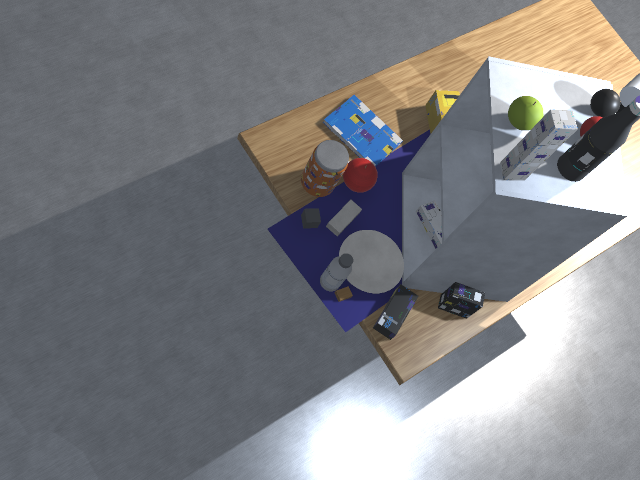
<question>Is the camera more than 10 feet away from the jar at [325, 168]?</question>
<answer>No.</answer>
<question>For my depth test, please say which of the box at [538, 144] and the cube at [311, 218] is the farther object.</question>
<answer>I'd go with the cube.</answer>
<question>Could you figure out which of point [517, 315] and point [111, 479] is farther away?</question>
<answer>I'd go with point [517, 315].</answer>
<question>please estimate depth for point [177, 299]
Round it.</question>
<answer>I'd say 9 feet.</answer>
